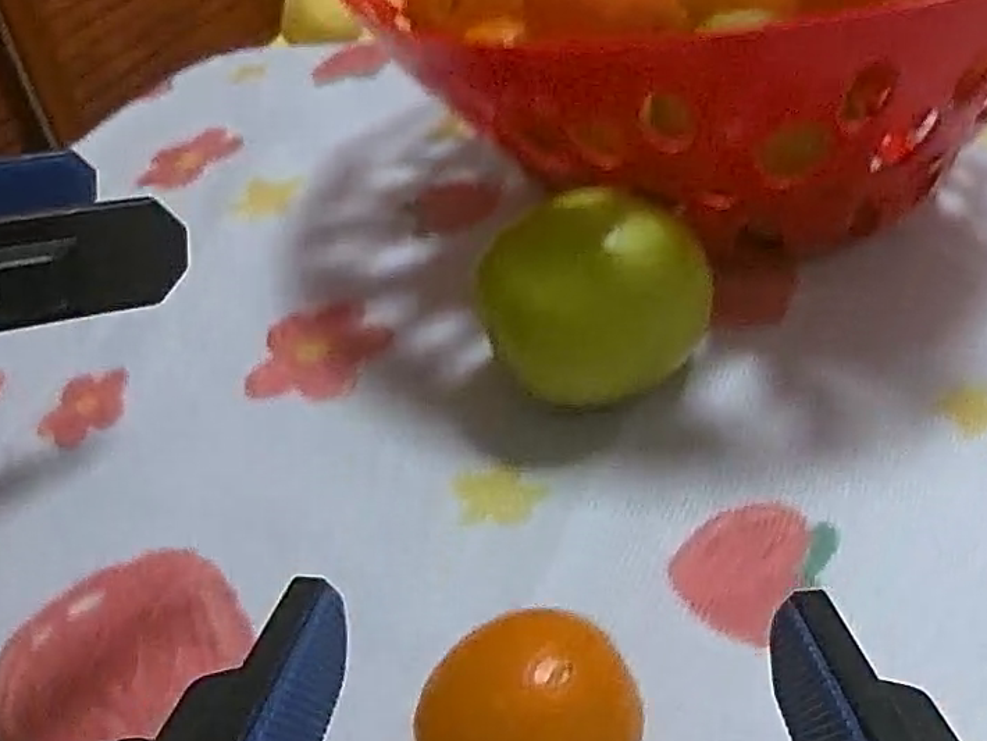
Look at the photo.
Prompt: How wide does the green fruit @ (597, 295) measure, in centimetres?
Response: 5.2 cm

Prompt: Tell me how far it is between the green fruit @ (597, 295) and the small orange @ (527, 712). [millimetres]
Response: 89 mm

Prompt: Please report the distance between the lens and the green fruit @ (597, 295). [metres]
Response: 0.179 m

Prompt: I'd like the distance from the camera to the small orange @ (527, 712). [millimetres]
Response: 123 mm

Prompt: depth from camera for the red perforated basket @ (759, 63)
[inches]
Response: 5.9 in

